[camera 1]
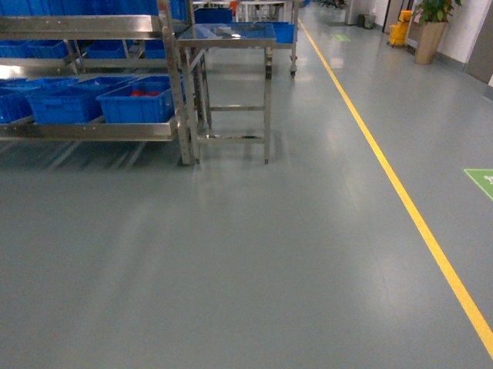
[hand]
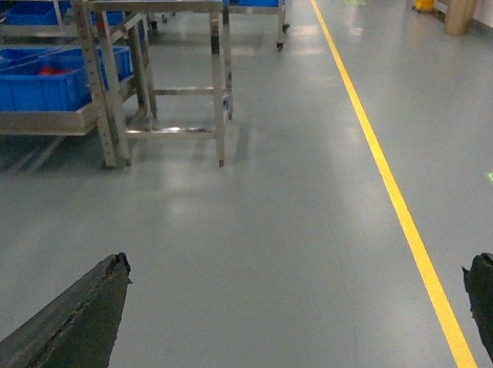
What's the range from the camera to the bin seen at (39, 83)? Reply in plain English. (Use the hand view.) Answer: It's roughly 1.72 metres from the lens.
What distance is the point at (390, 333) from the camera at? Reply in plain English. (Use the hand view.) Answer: It's about 1.25 metres away.
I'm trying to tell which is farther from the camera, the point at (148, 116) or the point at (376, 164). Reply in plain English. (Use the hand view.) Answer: The point at (148, 116) is further away.
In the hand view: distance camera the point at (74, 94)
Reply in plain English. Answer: Its depth is about 1.80 metres.
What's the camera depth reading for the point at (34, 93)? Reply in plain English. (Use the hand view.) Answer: 1.74 metres, roughly.
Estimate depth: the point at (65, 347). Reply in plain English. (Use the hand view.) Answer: Depth: 0.07 metres.
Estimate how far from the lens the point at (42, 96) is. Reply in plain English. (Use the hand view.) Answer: Roughly 1.74 metres from the viewpoint.
